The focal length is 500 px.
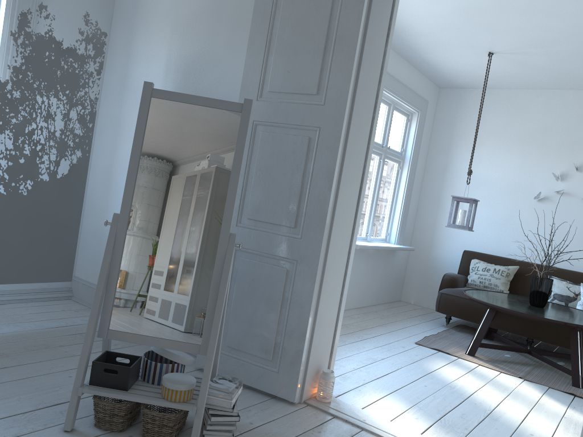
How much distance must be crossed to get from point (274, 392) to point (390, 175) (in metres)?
3.77

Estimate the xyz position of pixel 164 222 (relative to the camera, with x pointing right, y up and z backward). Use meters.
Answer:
(-0.56, 0.02, -2.22)

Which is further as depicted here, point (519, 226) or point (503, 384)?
point (519, 226)

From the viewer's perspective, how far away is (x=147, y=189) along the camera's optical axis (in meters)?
2.22

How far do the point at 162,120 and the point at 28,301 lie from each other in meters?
2.30

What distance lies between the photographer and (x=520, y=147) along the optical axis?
591 centimetres

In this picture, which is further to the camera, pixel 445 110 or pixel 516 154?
pixel 445 110

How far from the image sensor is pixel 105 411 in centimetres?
210

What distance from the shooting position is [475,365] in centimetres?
412

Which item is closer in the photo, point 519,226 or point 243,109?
point 243,109

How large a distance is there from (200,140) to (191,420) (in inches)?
50.7

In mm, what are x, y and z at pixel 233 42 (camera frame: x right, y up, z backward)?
(-371, 1178, -3206)

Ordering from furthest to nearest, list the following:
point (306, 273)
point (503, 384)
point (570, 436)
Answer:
point (503, 384) → point (570, 436) → point (306, 273)

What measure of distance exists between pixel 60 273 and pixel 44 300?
60cm

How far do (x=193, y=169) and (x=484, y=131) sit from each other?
4.90 metres

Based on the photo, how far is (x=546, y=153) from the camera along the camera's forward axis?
5.75 meters

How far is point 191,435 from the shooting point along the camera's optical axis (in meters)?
2.07

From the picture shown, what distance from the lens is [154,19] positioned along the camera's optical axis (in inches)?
145

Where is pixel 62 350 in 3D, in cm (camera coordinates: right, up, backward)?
(-133, -71, -293)

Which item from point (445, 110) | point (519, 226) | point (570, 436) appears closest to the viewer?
point (570, 436)

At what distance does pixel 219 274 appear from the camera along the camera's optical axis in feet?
7.21

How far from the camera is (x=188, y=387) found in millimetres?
2109

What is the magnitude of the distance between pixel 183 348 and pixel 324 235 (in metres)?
0.93
